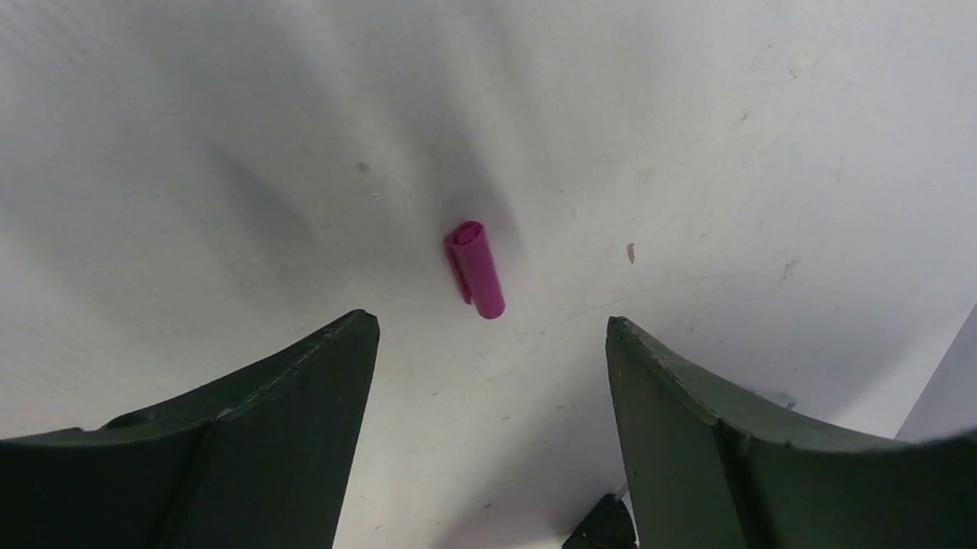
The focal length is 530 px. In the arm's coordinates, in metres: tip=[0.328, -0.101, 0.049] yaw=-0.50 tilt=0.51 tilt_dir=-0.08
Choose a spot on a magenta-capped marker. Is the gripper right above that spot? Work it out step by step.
Magenta-capped marker: at (468, 251)
Going straight down, the gripper lands at: (441, 252)
Error right in the picture ≈ 0.008 m
Error up in the picture ≈ 0.002 m
Picture right, in the arm's axes = (cos(yaw), sin(yaw)) = (cos(-0.50), sin(-0.50)) = (0.878, -0.479)
Picture up, in the arm's axes = (-sin(yaw), cos(yaw)) = (0.479, 0.878)
Move = error right * picture right + error up * picture up = 0.008 * (0.878, -0.479) + 0.002 * (0.479, 0.878) = (0.008, -0.002) m
New position = tip + move = (0.328, -0.101) + (0.008, -0.002) = (0.336, -0.103) m
Length of the move = sqrt(0.008^2 + (-0.002)^2) = 0.008 m
Lined up (within 0.02 m)? 0.008 < 0.02, so yes
